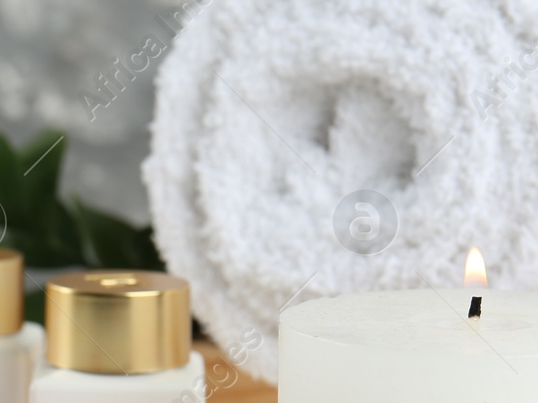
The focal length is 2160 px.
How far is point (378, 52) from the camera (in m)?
0.472
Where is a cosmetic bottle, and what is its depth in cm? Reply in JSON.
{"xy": [111, 393], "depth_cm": 46.4}
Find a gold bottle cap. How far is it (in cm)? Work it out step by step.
Position in the image: (119, 322)
Edge pixels: (44, 320), (190, 323)
Size in the image = √((190 − 44)² + (323 − 320)²) = 146 px
Physical size ≈ 3.1 cm
Distance = focal length × physical size / size in the image = 2160 × 3.1 / 146 = 45.9 cm
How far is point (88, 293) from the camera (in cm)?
46.2
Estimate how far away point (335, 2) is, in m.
0.479
